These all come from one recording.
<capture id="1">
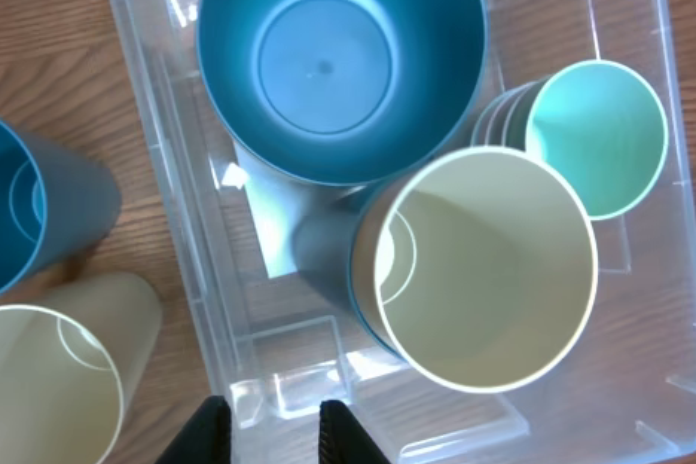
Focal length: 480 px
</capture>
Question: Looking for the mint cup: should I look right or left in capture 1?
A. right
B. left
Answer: A

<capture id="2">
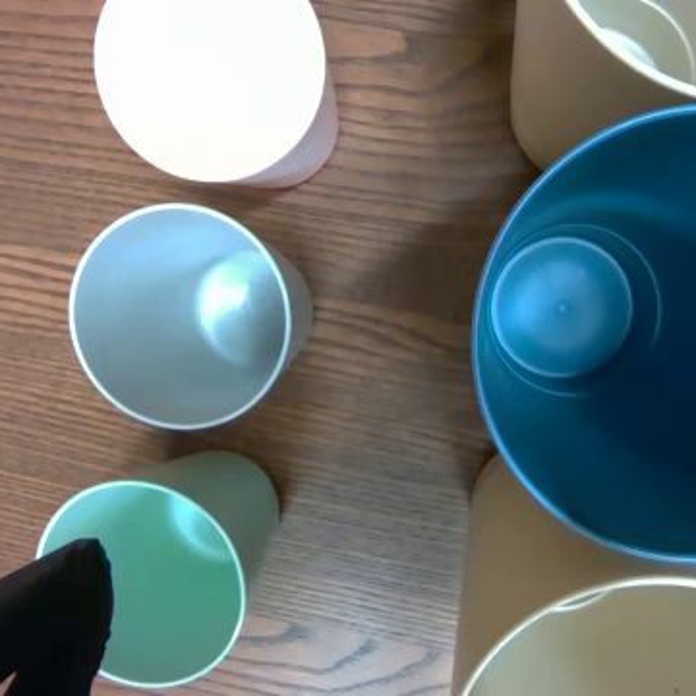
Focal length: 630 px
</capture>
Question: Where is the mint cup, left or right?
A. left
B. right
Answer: A

